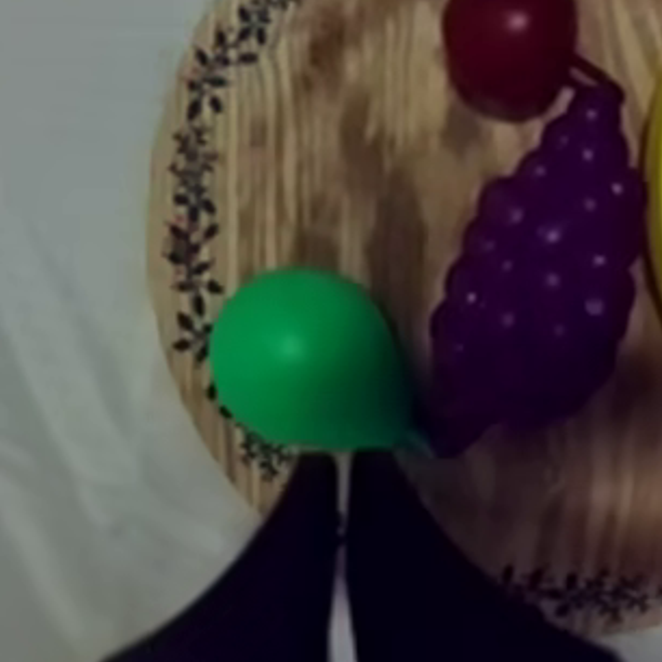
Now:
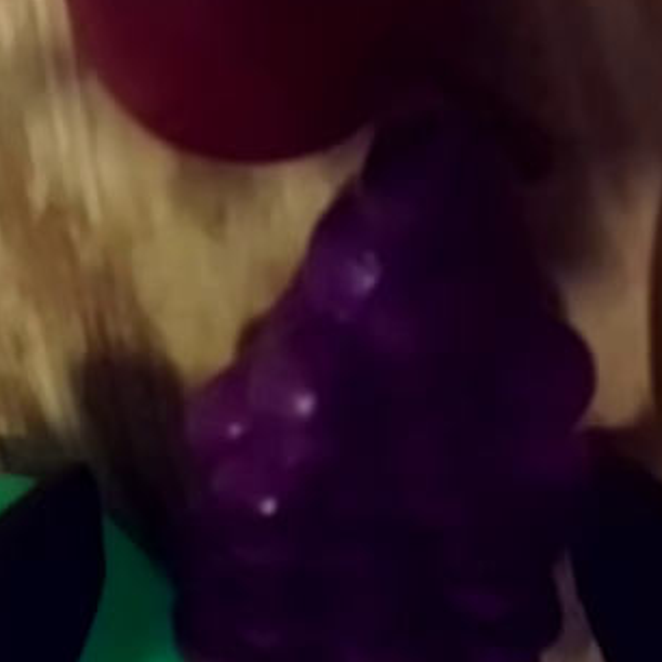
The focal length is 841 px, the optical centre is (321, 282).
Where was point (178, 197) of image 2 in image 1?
[443, 137]
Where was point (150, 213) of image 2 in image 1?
[427, 144]
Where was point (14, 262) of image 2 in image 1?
[346, 168]
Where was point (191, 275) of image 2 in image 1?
[442, 176]
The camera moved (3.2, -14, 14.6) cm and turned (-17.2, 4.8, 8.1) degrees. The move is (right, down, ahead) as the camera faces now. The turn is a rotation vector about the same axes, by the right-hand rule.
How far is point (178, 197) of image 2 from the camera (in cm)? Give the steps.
Same point in image 1: (443, 137)
Lens distortion: small
Without the rotation = (443, 137) rotated by (17.2, -4.8, -8.1) degrees = (338, -156)
Parallax in y = -156 - 197 = -353 px
Pixels from centre = -156 - 282 = -438 px
Depth = (focal length * move down - pixels from centre * move ahead) / parallax = (841 * (-14) - (-438) * 14.6) / (-353) = (-11774 - (-6394.8)) / (-353) = -5379.2 / (-353) = 15.2 cm
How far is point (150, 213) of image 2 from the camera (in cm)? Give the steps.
Same point in image 1: (427, 144)
Lens distortion: small
Without the rotation = (427, 144) rotated by (17.2, -4.8, -8.1) degrees = (321, -145)
Parallax in y = -145 - 213 = -358 px
Pixels from centre = -145 - 282 = -427 px
Depth = (focal length * move down - pixels from centre * move ahead) / parallax = (841 * (-14) - (-427) * 14.6) / (-358) = (-11774 - (-6234.2)) / (-358) = -5539.8 / (-358) = 15.5 cm
